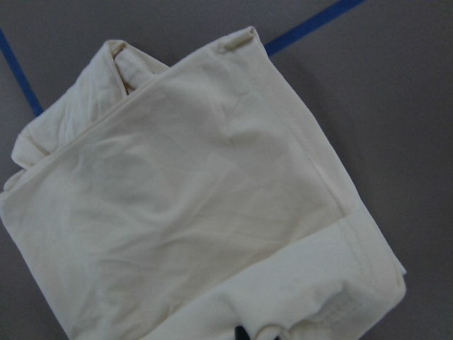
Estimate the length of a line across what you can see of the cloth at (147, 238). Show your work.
Physical size ≈ 28.7 cm
Edges: (46, 298), (323, 136)
Size in the image = √((323 - 46)² + (298 - 136)²) = 321 px
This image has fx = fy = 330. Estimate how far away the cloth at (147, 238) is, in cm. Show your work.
Distance = focal length × physical size / size in the image = 330 × 28.7 / 321 = 29.5 cm
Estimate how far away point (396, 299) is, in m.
0.192
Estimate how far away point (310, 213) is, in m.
0.256
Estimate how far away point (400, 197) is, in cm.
25.4
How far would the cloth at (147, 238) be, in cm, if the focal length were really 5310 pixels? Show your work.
Distance = focal length × physical size / size in the image = 5310 × 28.7 / 321 = 474.8 cm
